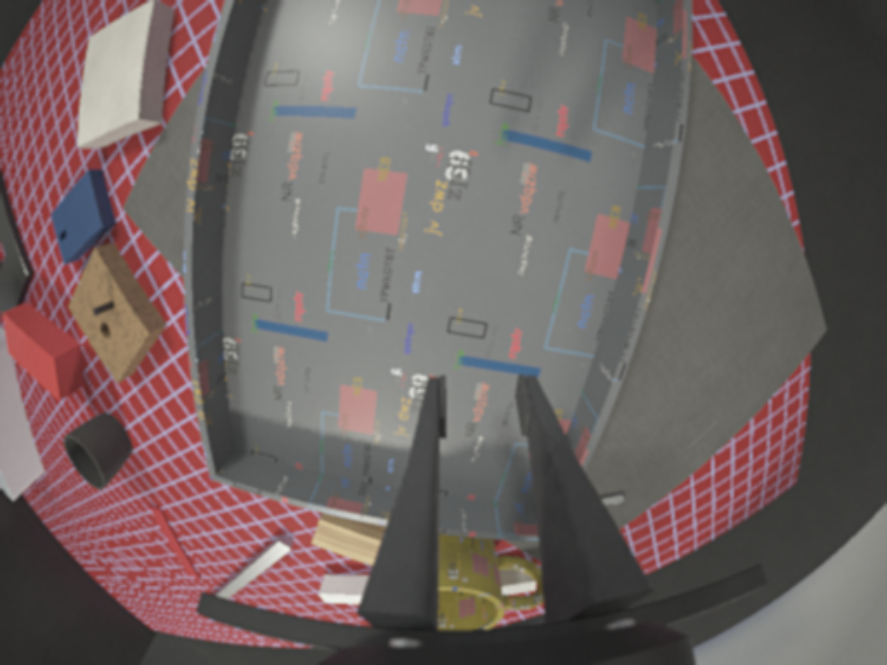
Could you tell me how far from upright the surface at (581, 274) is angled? ~90 deg
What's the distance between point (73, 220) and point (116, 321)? ~8.0 centimetres
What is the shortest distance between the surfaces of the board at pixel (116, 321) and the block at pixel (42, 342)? ~3.9 centimetres
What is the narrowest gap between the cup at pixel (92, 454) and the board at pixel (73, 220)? ~12.3 centimetres
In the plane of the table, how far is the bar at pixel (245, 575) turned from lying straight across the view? ~48 deg
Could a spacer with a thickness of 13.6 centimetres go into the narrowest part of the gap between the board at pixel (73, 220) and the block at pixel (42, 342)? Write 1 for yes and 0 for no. 0
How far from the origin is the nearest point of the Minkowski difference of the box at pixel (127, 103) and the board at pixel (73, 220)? ~1.5 centimetres
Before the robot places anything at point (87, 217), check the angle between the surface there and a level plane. ~0 deg
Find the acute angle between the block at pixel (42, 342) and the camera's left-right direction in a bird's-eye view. ~22 deg
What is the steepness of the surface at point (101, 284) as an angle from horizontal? ~0 deg
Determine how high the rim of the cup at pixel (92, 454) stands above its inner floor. ~4.2 centimetres
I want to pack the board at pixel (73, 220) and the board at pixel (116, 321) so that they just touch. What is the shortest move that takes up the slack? ~1.0 centimetres
